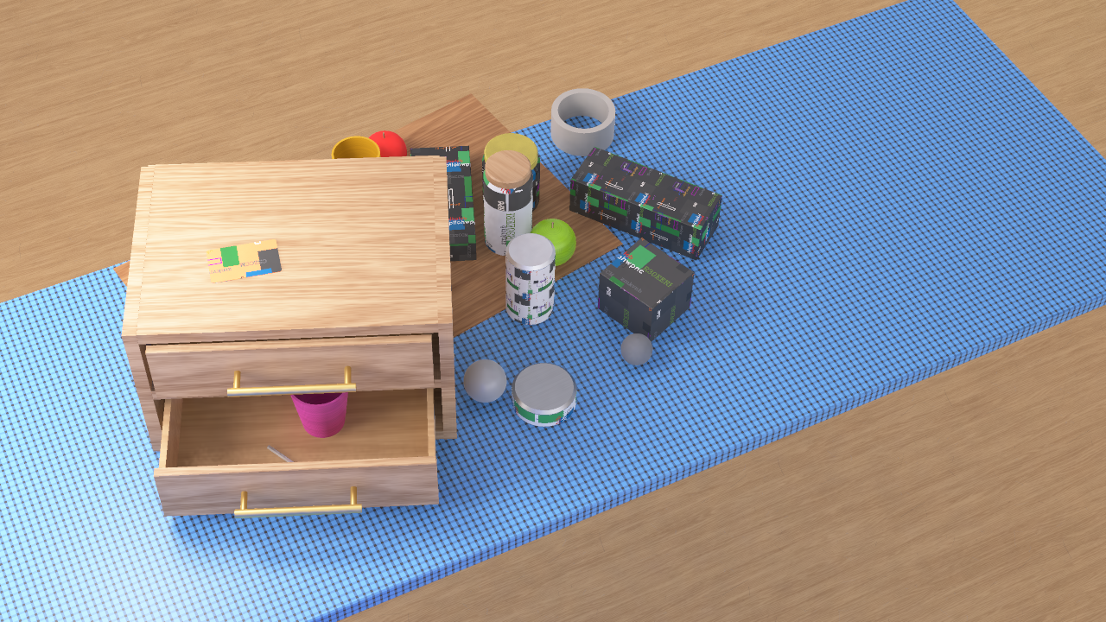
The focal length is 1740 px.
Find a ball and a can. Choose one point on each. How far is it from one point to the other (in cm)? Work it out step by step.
Ball: at (485, 381), depth ~ 225.1 cm
Can: at (530, 278), depth ~ 229.4 cm
Offset in the image plane ~ 14.6 cm
Depth offset = 229.4 - 225.1 = 4.3 cm
Total distance = sqrt(offset in the image plane**2 + depth offset**2) = sqrt(14.6**2 + 4.3**2) = 15.2 cm
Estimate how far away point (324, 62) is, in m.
4.033
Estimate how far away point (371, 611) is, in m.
3.124
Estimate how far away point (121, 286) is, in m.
2.406
